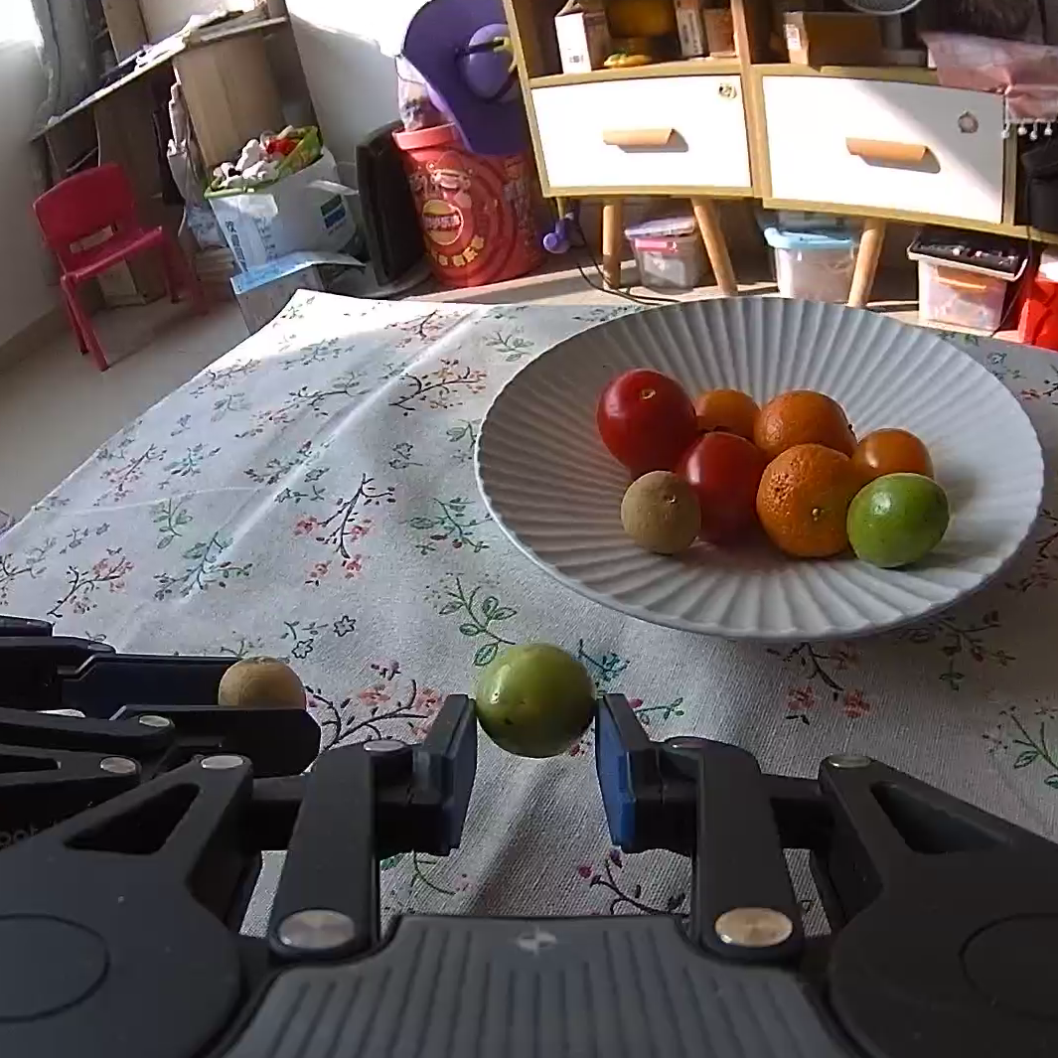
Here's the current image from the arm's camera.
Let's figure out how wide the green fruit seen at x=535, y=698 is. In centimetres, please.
I'd say 2.2 centimetres.
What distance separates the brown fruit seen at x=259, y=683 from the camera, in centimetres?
Roughly 17.1 centimetres from the viewpoint.
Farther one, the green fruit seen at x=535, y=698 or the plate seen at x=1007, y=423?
The plate lies farther out.
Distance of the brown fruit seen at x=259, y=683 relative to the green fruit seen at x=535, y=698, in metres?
~0.077 metres
